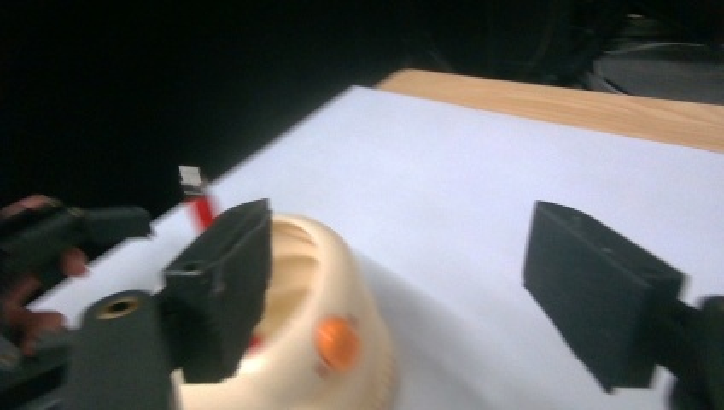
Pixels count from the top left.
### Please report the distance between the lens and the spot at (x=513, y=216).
276 millimetres.

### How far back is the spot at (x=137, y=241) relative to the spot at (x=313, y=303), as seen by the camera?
257 millimetres.

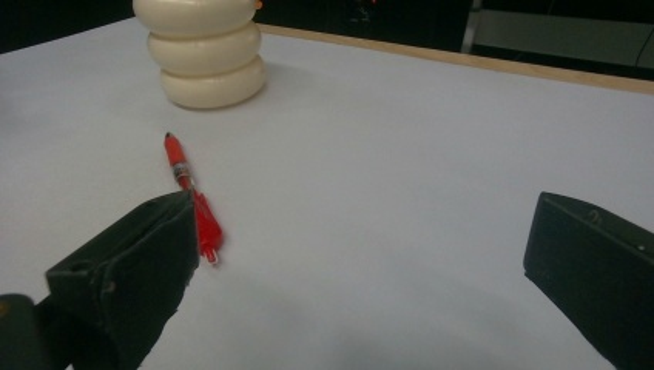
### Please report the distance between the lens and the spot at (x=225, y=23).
273 millimetres.

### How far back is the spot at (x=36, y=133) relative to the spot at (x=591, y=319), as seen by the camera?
224 millimetres.

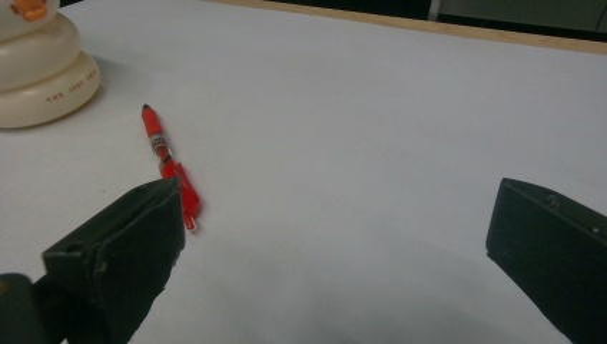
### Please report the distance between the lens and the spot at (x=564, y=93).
254 millimetres.

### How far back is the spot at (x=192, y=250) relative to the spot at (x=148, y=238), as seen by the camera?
97 millimetres.

